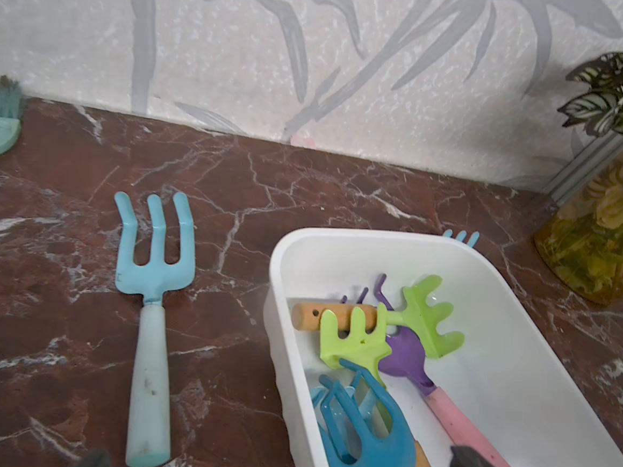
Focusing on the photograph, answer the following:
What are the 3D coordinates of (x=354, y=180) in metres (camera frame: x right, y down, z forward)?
(0.057, -0.067, 0.518)

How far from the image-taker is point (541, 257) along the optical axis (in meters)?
0.593

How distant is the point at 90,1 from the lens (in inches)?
14.48

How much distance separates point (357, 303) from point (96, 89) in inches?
15.03

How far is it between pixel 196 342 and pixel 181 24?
0.332 m

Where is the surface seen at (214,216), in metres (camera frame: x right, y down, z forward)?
(-0.102, -0.015, 0.368)

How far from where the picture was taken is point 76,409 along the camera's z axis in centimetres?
21.0

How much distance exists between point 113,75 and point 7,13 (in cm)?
10.4

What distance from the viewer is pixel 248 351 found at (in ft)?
0.947

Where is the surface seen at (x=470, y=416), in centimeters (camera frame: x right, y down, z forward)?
(14.5, 16.0, 33.9)

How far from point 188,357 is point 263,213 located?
179 millimetres

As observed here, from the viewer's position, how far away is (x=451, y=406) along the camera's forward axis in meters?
0.312

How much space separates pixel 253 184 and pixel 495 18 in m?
0.386

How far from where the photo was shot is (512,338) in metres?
0.353

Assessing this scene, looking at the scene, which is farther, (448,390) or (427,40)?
(427,40)

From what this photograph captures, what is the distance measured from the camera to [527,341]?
1.123 ft

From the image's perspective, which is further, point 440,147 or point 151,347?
point 440,147

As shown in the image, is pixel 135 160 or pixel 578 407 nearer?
pixel 578 407

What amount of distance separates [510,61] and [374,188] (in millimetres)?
272

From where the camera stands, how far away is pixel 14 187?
11.52 inches

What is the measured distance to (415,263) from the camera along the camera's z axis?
0.387 meters

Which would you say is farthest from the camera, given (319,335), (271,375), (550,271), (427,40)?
(550,271)

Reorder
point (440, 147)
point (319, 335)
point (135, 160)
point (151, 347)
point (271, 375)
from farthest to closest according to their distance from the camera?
1. point (440, 147)
2. point (135, 160)
3. point (319, 335)
4. point (271, 375)
5. point (151, 347)
